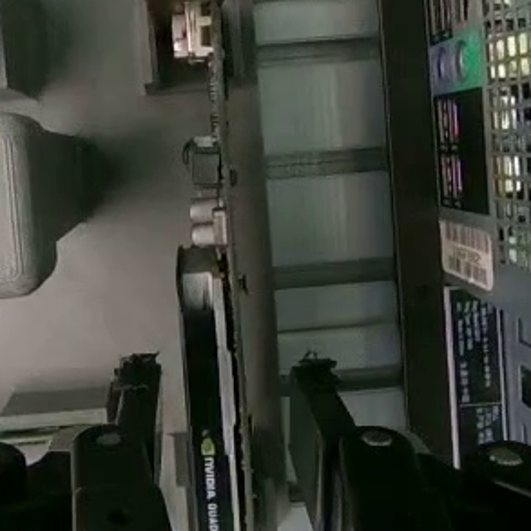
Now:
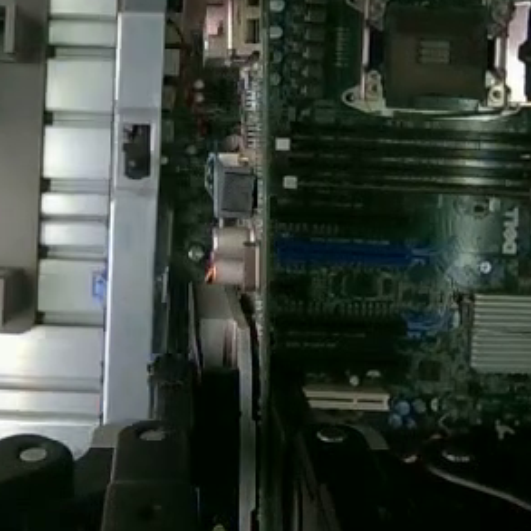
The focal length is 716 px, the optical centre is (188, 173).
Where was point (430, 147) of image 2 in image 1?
out of view
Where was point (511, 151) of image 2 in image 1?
out of view
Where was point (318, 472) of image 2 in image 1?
on the gripper
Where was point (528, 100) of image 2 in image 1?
out of view
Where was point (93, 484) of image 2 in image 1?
on the gripper
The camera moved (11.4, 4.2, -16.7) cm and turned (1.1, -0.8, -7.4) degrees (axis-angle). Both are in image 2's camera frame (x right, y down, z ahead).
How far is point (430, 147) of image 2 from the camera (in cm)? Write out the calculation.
In image 1: out of view, so can't triangulate
Estimated depth ~ 40.4 cm
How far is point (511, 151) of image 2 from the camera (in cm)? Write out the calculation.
In image 1: out of view, so can't triangulate
Estimated depth ~ 40.4 cm
